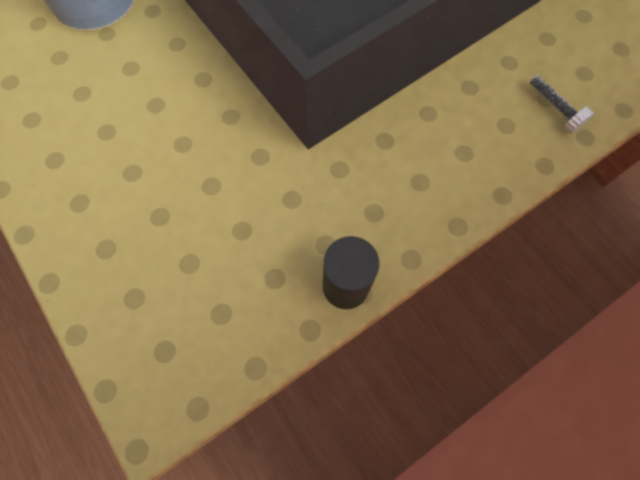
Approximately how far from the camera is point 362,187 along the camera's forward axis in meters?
0.317

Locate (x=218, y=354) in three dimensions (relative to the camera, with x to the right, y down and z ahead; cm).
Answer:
(-6.1, 6.9, 28.0)

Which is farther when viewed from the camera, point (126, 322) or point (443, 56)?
point (443, 56)

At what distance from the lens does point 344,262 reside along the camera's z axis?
244mm

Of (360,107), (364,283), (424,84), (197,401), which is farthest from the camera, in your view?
(424,84)

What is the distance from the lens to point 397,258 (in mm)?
300

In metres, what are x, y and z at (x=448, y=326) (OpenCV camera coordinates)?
(0.303, 0.204, 1.102)

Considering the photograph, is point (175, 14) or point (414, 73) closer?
point (414, 73)

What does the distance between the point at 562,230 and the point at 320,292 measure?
1084mm

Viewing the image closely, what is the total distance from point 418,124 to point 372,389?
83.6 centimetres

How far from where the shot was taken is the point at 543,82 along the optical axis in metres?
0.330

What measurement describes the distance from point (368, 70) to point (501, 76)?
12.1 cm

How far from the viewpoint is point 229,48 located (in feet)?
1.126

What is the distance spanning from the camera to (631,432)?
0.505m

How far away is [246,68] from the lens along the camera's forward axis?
13.25 inches

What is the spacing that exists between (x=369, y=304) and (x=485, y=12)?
0.721 ft

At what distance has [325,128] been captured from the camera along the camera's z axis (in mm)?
316

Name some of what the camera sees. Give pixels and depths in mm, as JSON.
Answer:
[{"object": "bolt", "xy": [562, 105], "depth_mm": 325}]
